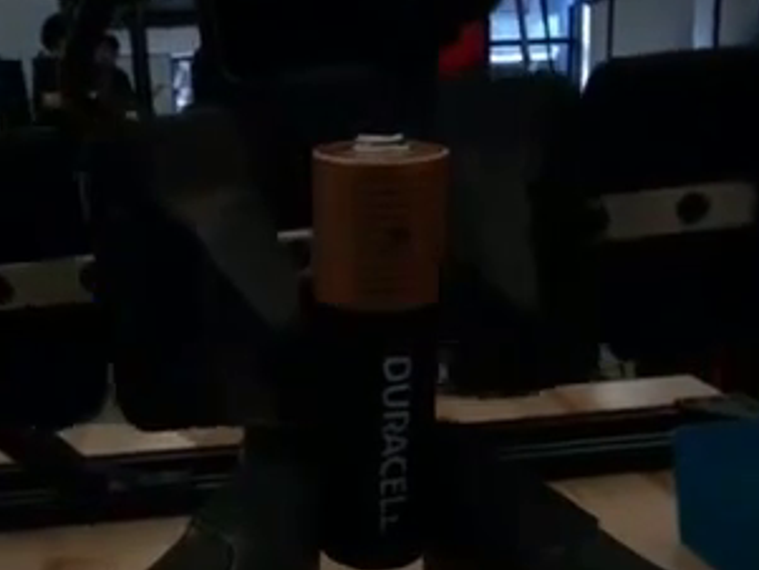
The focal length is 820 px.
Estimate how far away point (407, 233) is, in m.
0.091
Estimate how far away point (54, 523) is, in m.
0.553
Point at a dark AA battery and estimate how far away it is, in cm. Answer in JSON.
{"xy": [382, 172], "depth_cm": 8.7}
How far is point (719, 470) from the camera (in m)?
0.445
